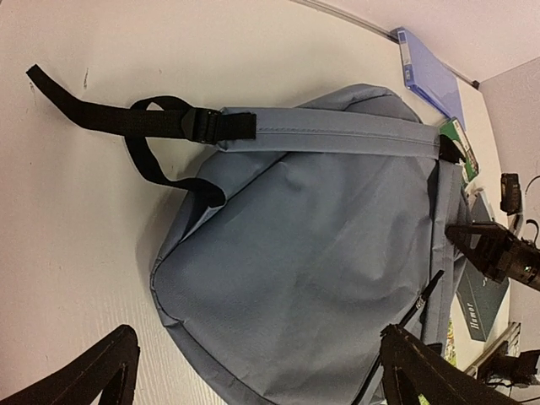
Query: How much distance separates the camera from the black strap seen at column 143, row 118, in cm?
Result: The black strap seen at column 143, row 118 sits about 24.8 centimetres away.
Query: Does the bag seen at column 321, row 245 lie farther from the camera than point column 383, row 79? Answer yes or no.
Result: No
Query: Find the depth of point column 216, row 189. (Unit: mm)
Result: Estimated at 253 millimetres.
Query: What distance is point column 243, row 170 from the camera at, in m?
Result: About 0.267 metres.
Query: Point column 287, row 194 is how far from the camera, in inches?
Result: It's about 11.0 inches away.
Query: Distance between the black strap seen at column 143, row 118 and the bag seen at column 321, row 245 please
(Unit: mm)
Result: Somewhere around 212 millimetres.
